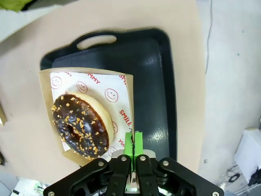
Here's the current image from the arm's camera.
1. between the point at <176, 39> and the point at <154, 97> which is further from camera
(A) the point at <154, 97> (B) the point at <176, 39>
A
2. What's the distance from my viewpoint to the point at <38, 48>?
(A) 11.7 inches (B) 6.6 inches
A
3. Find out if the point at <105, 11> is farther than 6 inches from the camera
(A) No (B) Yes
B
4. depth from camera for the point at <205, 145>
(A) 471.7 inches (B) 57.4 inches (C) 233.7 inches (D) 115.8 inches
B
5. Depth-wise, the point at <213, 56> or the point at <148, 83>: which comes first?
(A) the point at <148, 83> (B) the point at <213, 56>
A
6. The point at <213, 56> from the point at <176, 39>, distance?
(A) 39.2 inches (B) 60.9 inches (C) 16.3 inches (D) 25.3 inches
A
